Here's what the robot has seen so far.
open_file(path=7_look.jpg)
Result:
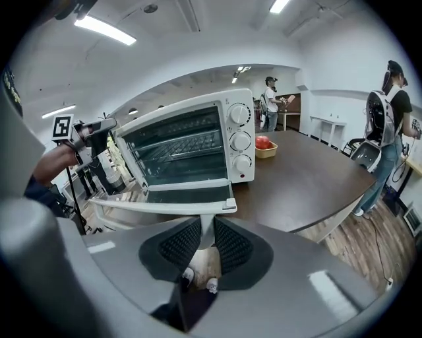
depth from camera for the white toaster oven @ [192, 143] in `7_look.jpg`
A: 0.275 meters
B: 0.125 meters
A: 0.275 meters
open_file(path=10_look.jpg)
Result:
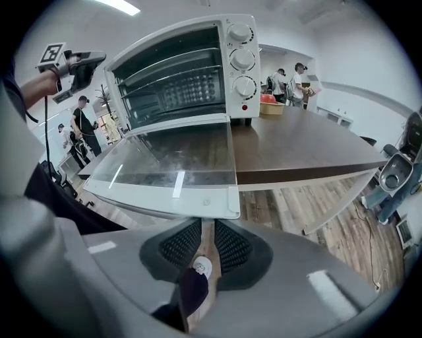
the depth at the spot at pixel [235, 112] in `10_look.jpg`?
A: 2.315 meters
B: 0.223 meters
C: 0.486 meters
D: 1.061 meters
B: 0.223 meters
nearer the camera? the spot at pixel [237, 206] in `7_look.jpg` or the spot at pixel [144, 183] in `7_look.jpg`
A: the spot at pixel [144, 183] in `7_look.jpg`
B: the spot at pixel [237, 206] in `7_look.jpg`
B: the spot at pixel [237, 206] in `7_look.jpg`
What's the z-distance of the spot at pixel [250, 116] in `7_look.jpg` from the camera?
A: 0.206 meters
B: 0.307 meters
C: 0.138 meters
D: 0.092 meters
A: 0.206 meters
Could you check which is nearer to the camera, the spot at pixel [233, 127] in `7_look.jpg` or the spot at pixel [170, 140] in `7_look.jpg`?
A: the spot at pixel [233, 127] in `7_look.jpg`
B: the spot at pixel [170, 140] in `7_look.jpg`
A: the spot at pixel [233, 127] in `7_look.jpg`
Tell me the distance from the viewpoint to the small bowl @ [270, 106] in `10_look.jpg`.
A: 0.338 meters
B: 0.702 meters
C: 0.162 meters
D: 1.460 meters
A: 0.338 meters
